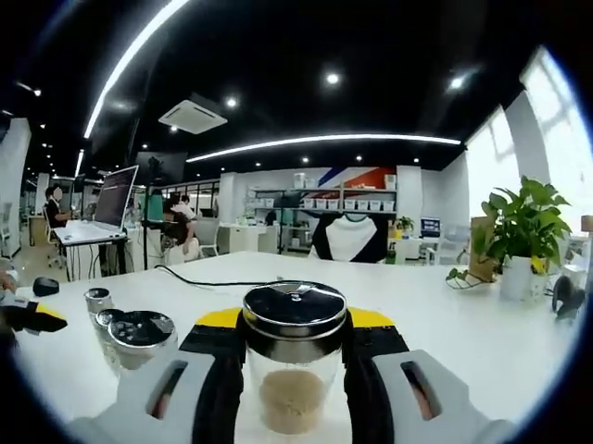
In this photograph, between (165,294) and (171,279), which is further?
(171,279)

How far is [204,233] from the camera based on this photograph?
2.364 m

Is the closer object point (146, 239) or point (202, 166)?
point (146, 239)

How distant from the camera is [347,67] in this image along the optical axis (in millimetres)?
1919

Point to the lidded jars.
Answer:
(139, 334)

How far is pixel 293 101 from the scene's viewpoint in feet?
9.435

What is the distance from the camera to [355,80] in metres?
2.169

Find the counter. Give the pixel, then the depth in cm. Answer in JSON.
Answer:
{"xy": [444, 315], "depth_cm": 30.6}

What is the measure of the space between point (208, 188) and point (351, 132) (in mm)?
4450

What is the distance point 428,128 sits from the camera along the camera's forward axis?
9.833ft

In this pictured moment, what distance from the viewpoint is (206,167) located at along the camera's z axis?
573.5cm

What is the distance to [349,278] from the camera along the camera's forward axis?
0.659 metres

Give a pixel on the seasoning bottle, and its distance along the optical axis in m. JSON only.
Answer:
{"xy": [295, 365], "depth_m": 0.080}

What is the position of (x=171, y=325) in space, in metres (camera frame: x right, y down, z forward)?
(-0.086, 0.073, 0.103)

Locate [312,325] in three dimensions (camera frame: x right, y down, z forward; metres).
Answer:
(0.008, 0.046, 0.078)

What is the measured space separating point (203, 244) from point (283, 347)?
256.3cm

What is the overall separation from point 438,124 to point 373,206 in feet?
8.438

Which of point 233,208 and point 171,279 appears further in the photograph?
point 233,208

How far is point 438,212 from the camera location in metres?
4.009

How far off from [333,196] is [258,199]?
2.198 m
